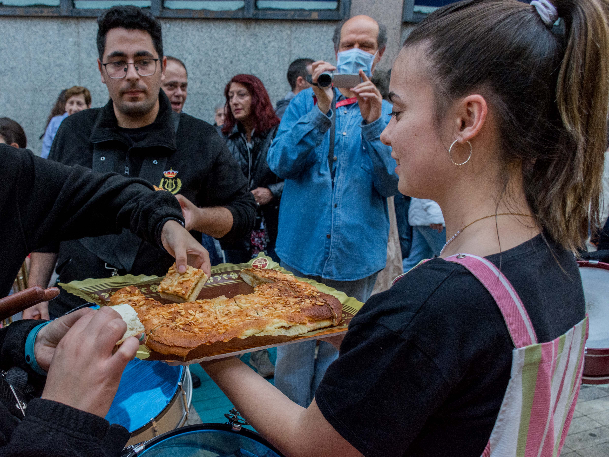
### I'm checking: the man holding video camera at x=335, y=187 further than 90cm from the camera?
yes

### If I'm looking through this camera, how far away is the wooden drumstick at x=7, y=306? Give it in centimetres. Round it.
Roughly 102cm from the viewpoint.

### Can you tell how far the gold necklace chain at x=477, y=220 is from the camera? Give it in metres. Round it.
The depth is 0.83m.

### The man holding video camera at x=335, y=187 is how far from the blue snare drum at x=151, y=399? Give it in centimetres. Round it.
About 103cm, straight-line.

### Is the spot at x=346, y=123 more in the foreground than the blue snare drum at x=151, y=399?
no

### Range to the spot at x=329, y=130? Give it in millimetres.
Looks like 1875mm.

